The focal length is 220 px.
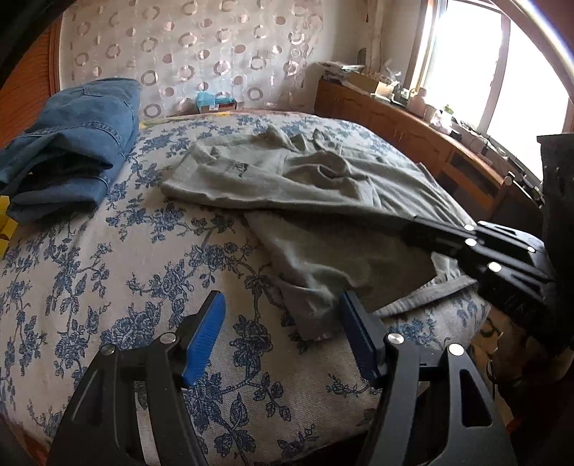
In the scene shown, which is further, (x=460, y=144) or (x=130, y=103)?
(x=460, y=144)

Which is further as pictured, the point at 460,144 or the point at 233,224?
the point at 460,144

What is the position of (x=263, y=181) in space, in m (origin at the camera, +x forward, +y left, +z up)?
(0.192, 0.016, 0.053)

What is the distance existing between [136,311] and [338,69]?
2167 mm

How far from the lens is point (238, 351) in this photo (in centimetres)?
11.2

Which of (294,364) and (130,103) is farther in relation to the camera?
(130,103)

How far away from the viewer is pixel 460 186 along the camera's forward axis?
0.928 m

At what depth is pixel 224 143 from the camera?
10.51 inches

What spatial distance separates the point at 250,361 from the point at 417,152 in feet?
4.865

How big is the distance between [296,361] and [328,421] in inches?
1.62

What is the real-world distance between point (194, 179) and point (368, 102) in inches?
66.24

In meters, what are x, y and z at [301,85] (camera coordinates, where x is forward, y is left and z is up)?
(1.683, -0.181, 1.443)

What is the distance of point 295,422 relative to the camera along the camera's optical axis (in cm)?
8.8

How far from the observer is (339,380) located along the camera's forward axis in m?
0.106

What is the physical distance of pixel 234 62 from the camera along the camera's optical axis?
1366 mm

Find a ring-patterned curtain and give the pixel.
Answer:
(187, 50)

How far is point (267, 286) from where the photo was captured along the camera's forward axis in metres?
0.144

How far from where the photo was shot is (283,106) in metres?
1.785
